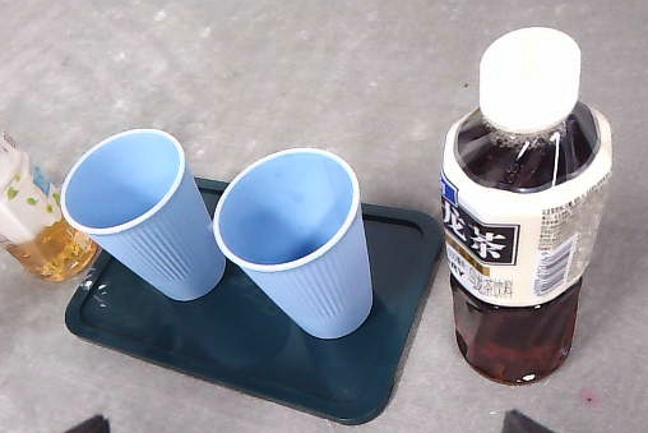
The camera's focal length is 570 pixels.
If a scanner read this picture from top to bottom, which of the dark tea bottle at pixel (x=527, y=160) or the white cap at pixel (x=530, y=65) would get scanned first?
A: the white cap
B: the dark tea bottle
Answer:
A
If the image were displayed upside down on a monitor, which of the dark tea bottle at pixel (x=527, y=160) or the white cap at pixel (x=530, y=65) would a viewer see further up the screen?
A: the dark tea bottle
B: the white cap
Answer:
A
